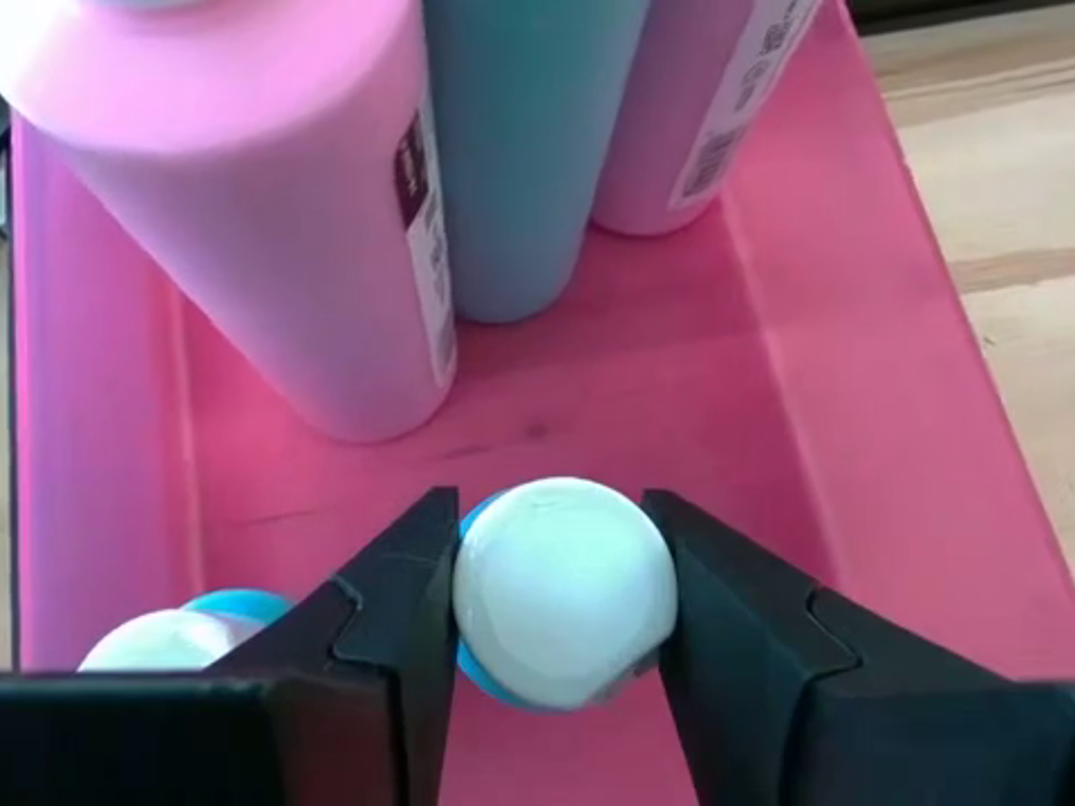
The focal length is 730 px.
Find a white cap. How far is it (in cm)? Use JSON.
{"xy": [565, 585], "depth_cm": 8.7}
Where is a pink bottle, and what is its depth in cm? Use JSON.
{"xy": [227, 110], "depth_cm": 7.1}
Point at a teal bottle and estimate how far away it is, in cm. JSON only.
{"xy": [531, 57], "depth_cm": 10.5}
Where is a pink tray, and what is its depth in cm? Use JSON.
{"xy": [744, 370], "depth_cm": 20.6}
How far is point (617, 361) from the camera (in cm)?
20.7
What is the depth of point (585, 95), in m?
0.119
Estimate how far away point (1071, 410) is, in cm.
20.2
